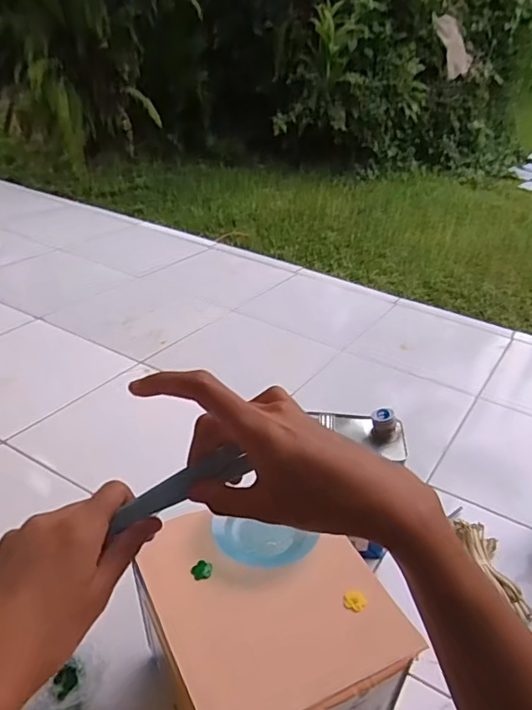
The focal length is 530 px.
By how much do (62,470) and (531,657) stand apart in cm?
103.2

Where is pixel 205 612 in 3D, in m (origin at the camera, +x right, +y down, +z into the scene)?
(-0.067, 0.281, 0.549)

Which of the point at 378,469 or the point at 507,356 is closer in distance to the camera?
the point at 378,469

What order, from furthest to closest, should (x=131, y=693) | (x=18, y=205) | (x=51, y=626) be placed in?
1. (x=18, y=205)
2. (x=131, y=693)
3. (x=51, y=626)

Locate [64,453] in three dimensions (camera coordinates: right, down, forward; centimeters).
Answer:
(-42.1, 21.0, 112.0)

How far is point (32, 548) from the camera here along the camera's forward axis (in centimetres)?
25.1

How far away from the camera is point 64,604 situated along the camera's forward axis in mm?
236

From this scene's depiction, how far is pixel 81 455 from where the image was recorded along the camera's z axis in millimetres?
1123

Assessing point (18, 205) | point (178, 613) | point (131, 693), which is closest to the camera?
point (178, 613)

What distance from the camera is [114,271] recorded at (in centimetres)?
208.9

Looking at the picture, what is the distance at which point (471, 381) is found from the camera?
1.631 meters

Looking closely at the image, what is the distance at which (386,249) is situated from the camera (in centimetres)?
267.1

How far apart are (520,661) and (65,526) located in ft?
0.807

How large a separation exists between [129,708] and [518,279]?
2.432 meters

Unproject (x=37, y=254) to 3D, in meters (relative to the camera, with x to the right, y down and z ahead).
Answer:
(-0.822, -0.347, 2.039)

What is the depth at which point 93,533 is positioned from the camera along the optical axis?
264mm

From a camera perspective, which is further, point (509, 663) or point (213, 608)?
point (213, 608)

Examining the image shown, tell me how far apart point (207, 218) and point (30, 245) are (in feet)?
3.380

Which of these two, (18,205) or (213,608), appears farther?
(18,205)

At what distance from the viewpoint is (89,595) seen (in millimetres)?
248

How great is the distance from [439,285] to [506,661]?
2246 mm

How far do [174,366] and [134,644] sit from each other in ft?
2.586

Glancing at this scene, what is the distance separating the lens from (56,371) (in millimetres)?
1524
